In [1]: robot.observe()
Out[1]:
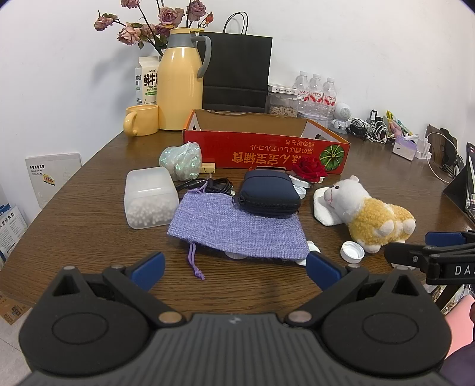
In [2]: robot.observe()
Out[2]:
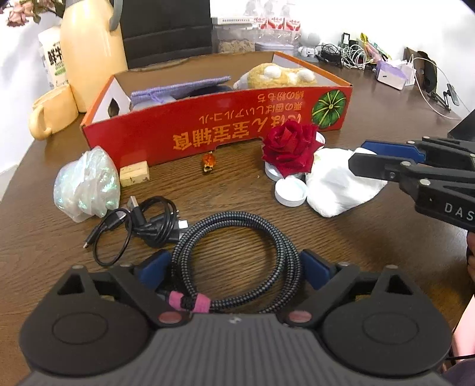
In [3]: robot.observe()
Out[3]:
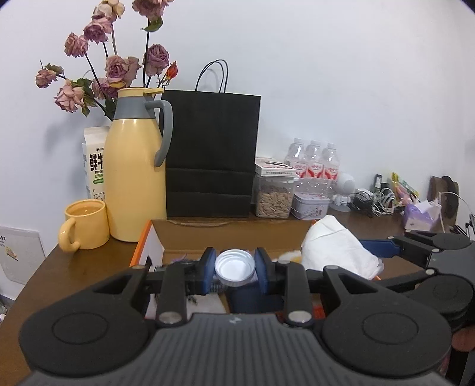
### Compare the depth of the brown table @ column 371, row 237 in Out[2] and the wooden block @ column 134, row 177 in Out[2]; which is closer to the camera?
brown table

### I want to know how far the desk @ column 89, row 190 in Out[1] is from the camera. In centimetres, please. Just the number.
30.8

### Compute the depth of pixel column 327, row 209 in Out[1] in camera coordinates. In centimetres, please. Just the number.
29.8

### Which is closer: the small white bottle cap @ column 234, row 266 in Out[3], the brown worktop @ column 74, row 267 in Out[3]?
small white bottle cap

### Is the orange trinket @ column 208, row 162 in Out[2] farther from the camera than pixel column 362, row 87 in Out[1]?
no

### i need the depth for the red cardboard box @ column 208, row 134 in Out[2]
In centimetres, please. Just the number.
22.6

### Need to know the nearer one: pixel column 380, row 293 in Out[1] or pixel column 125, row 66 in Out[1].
pixel column 380, row 293 in Out[1]

